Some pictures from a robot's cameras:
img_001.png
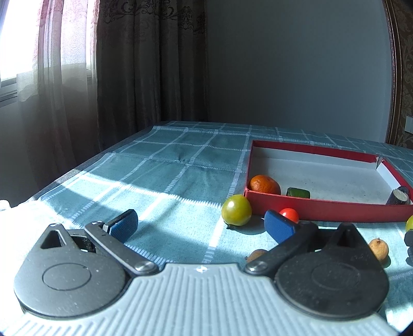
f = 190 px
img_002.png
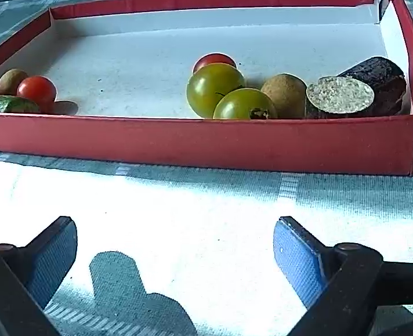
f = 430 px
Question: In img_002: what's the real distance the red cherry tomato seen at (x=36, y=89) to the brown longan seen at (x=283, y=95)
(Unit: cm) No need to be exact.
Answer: 17

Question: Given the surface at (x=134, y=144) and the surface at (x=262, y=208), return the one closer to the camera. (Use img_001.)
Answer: surface at (x=262, y=208)

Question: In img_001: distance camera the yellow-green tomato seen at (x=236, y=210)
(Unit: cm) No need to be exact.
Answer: 20

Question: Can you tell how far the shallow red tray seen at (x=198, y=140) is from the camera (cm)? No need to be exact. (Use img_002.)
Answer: 21

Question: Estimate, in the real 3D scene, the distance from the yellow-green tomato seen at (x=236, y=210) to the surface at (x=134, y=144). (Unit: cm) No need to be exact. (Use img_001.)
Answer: 36

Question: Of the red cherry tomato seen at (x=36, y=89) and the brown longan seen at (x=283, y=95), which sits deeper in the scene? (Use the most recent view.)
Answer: red cherry tomato

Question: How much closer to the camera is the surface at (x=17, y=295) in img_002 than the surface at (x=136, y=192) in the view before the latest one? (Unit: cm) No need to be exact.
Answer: 20

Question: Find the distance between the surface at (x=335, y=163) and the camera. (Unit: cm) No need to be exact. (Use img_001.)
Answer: 33

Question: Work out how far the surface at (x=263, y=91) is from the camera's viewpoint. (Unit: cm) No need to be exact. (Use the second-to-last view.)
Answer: 112

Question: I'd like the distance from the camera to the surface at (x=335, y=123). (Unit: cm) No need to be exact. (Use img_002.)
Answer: 18

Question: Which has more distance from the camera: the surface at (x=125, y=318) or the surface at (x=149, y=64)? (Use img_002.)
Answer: surface at (x=149, y=64)

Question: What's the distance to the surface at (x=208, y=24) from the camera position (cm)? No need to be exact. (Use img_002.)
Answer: 36

